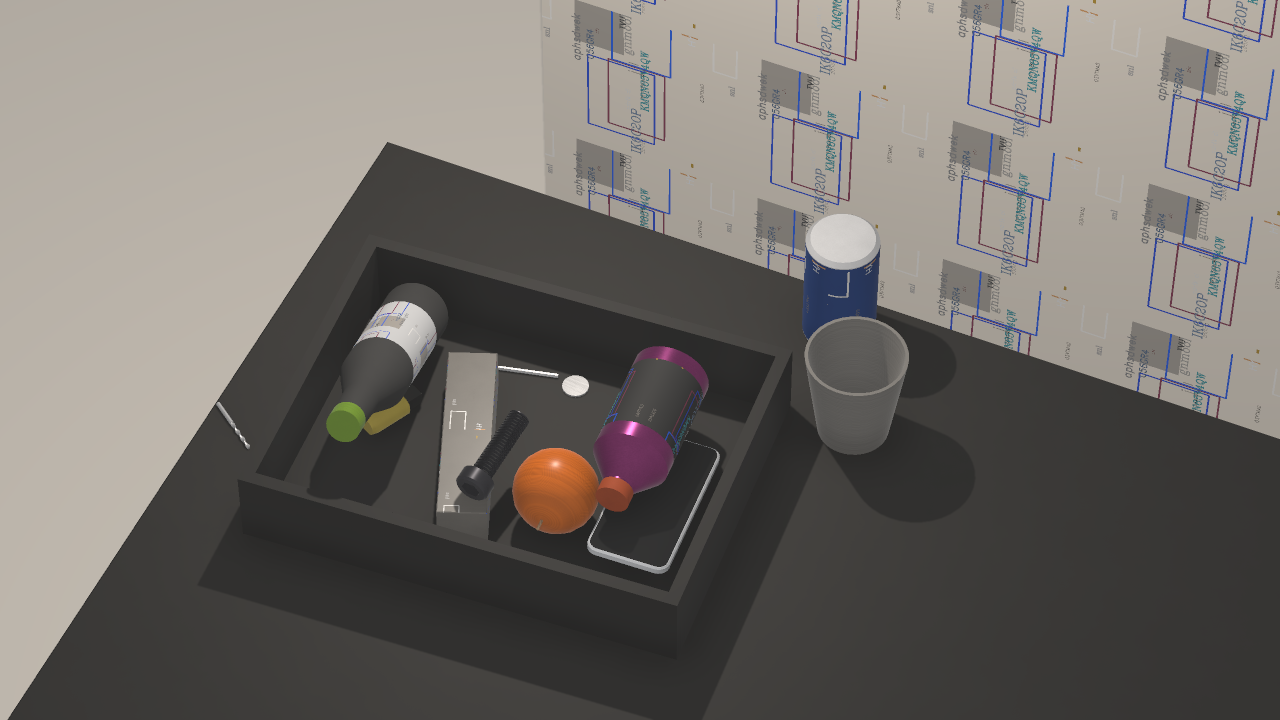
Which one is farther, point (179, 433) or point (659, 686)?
point (179, 433)

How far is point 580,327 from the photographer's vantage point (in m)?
4.283

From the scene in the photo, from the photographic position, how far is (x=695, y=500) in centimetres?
417.9

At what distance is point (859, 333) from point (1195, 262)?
581 mm

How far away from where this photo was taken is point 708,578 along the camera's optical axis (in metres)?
4.134

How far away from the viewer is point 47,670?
4.088m

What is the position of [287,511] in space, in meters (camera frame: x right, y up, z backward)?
(-0.303, -0.130, -4.136)

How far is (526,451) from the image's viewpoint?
13.911 ft

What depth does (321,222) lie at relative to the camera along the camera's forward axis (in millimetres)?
5253

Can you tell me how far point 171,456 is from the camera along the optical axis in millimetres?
5040

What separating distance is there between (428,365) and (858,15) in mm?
618

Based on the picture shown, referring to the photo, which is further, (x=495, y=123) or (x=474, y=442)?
(x=495, y=123)

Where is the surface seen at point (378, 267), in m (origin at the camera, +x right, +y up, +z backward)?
(-0.234, 0.083, -4.321)

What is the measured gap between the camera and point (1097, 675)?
13.403 ft

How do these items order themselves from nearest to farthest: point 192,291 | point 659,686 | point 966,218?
point 659,686
point 966,218
point 192,291

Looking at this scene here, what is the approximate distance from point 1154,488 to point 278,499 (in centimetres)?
76.5

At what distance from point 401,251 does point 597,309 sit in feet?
0.614

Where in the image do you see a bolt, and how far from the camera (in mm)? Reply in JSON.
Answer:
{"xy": [492, 457], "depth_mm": 4152}
